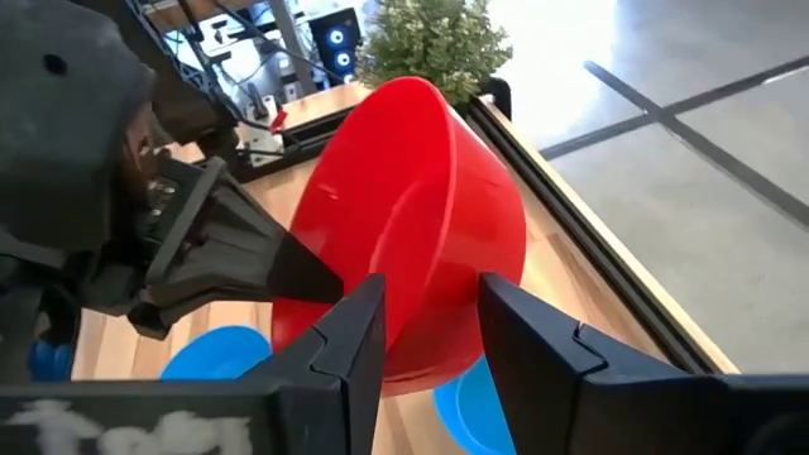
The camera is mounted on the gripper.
From the fingertips, how far forward (along the gripper axis) is the red bowl seen at 416,214, in meters?
Answer: 0.088m
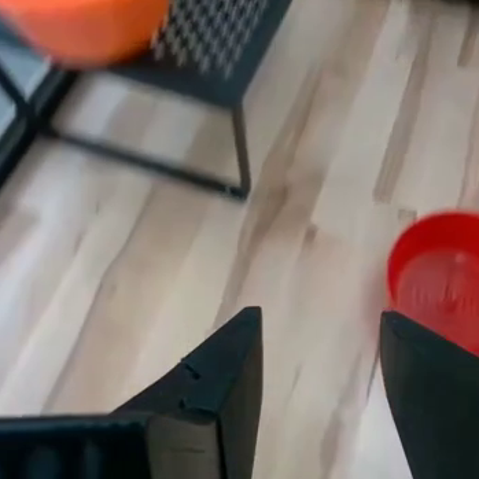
From the fingertips, how far forward (along the gripper axis) is the red bowl seen at 468,283, in meters?
Answer: 0.238m
